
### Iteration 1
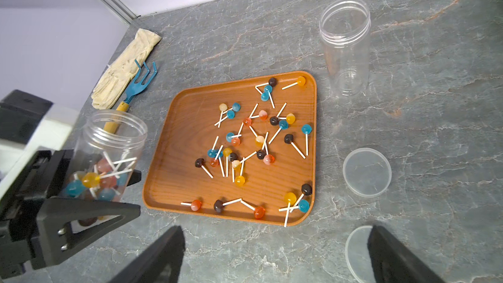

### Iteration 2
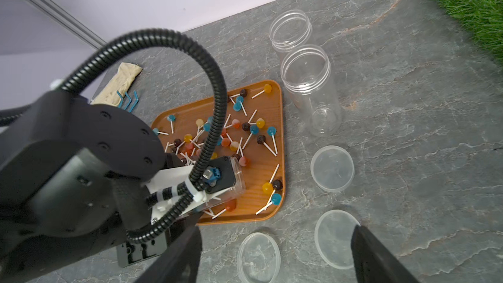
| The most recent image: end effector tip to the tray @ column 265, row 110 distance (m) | 0.272 |
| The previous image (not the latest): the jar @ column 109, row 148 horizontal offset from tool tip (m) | left by 0.160 |
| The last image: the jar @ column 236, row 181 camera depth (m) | 0.188 |
